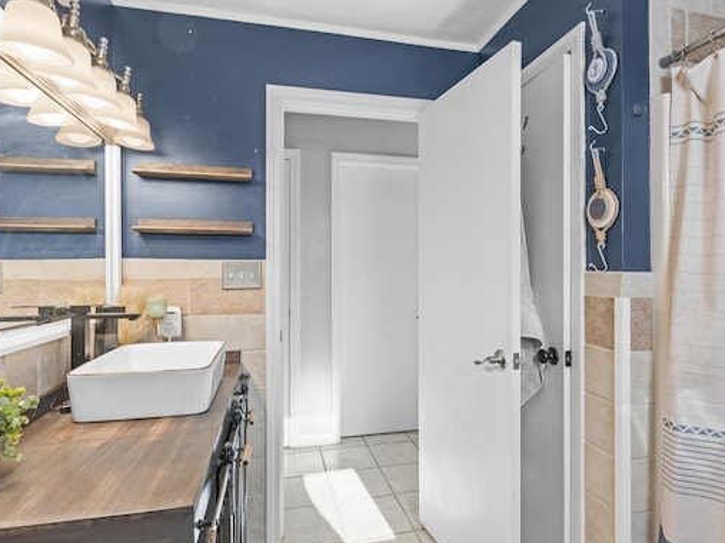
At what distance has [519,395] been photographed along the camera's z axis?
1.61 metres

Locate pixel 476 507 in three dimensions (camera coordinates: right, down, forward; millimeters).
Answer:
(457, 946, 1780)

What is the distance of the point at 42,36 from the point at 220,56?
114 cm

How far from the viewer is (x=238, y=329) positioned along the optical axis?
207 cm

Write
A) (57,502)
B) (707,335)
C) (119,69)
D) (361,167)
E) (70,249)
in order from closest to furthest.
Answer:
(57,502)
(707,335)
(70,249)
(119,69)
(361,167)

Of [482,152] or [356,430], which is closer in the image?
[482,152]

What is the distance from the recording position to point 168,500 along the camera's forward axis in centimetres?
77

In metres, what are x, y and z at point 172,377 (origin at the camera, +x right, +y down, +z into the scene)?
(-0.51, 0.29, 1.21)

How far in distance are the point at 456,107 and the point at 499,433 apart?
4.37 feet

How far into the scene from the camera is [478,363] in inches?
69.0

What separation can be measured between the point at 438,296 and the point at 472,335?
0.34 meters

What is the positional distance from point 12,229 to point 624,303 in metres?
1.77

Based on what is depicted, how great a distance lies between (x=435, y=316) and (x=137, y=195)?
1.45 m

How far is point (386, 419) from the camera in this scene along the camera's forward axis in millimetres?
3482

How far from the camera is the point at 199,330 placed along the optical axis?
2.03 meters

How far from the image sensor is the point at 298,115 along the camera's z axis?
3.21 metres

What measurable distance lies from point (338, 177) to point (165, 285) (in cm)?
165

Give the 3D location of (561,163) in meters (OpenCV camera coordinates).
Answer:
(0.73, -0.40, 1.66)

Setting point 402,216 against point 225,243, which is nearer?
point 225,243

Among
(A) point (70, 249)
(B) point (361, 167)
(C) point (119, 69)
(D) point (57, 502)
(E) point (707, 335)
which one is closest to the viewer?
(D) point (57, 502)

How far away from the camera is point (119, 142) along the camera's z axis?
1.78 metres

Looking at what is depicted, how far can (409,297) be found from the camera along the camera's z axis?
3.51 metres

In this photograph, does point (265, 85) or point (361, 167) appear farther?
point (361, 167)
